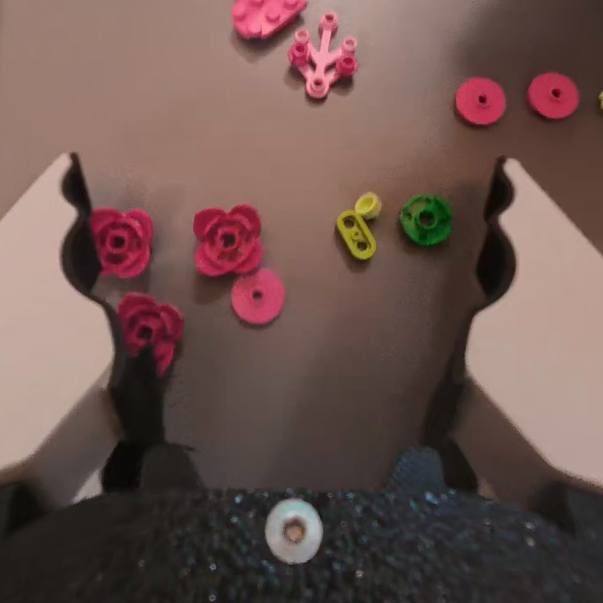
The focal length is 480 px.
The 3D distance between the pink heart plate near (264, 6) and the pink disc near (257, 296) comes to 0.096 m.
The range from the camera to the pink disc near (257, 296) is 0.152 m.
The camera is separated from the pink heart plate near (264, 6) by 0.144 m.
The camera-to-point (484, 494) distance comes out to 0.081 m.
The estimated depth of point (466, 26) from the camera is 0.153 m.
